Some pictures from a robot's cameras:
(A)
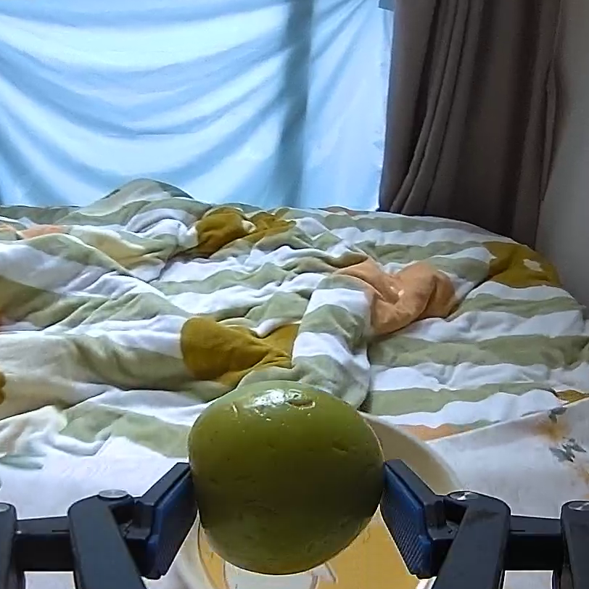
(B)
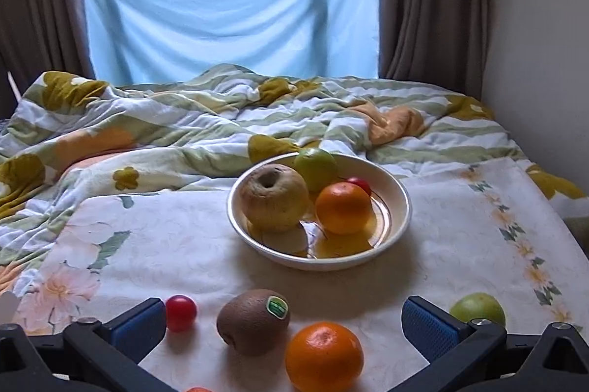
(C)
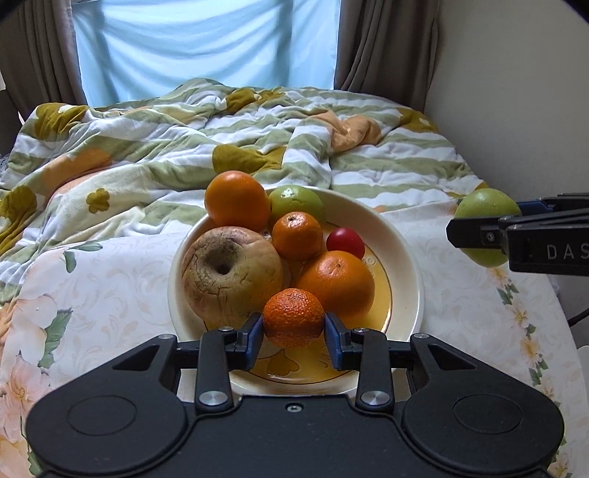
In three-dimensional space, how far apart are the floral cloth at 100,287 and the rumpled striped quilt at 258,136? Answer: 63.2 cm
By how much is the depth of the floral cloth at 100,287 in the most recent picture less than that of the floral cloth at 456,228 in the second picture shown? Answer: 17.1 cm
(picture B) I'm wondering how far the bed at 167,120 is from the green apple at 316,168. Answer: 68.6 cm
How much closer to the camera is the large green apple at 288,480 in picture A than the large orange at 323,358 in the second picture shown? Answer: 11.6 cm
